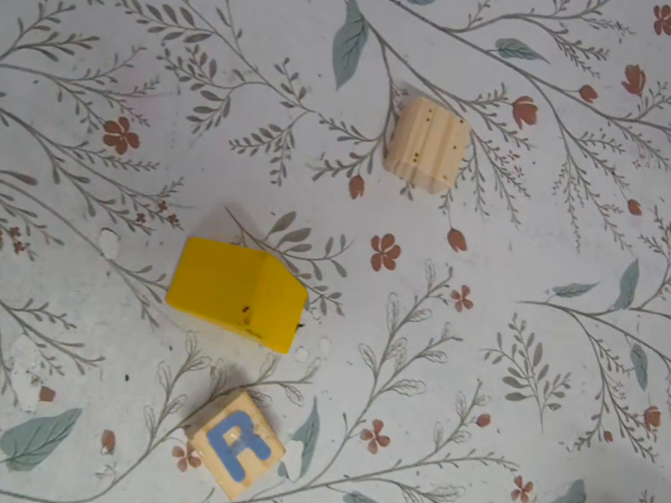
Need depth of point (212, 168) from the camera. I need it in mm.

217 mm

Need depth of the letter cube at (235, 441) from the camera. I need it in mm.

192 mm

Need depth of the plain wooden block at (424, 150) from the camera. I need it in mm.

246 mm

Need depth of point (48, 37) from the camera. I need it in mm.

194 mm

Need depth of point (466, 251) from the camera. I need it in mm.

268 mm

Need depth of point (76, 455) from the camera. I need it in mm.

177 mm

